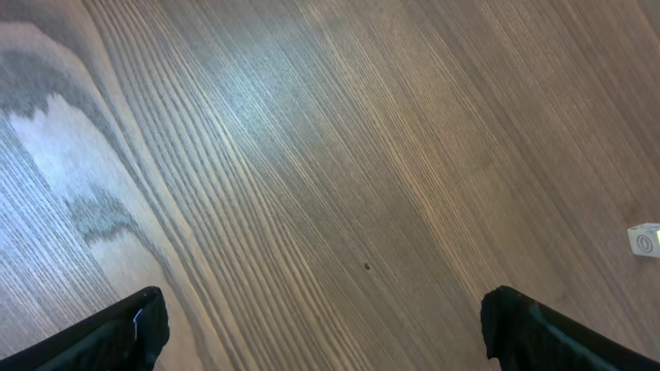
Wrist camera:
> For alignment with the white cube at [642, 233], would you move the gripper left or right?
right
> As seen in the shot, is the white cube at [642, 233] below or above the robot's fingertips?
above
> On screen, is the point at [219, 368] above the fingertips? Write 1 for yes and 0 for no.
0
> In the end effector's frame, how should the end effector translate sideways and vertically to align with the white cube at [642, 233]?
right: 0.344 m and down: 0.135 m
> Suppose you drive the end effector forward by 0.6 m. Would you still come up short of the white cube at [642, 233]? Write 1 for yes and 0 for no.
0
